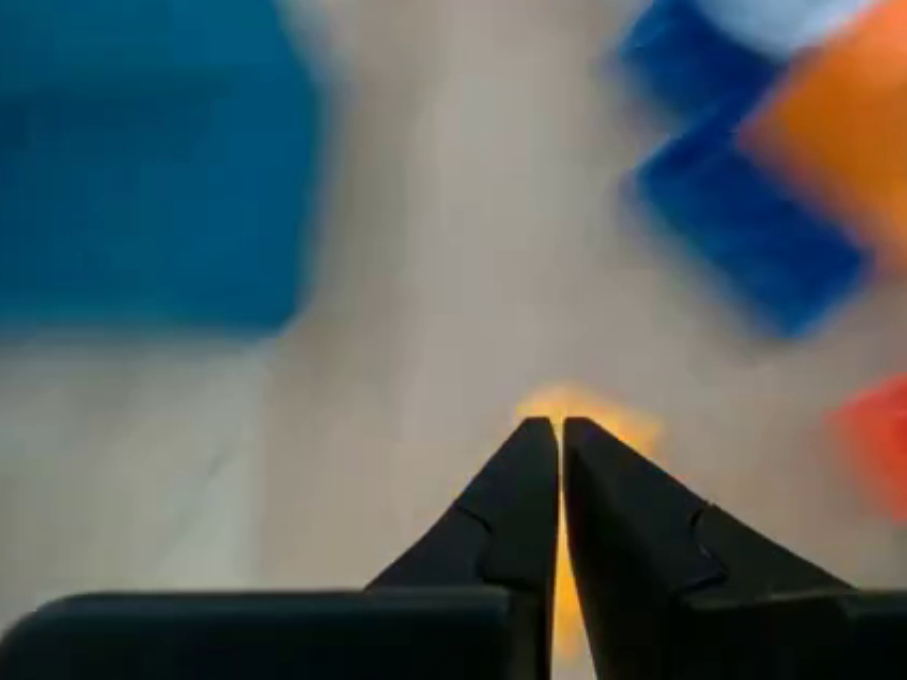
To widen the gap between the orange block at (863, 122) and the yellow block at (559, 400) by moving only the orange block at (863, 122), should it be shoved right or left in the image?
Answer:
Right.
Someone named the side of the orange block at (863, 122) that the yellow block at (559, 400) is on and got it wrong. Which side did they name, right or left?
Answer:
Right.
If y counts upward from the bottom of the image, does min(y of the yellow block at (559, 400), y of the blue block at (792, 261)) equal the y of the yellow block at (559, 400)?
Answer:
Yes.
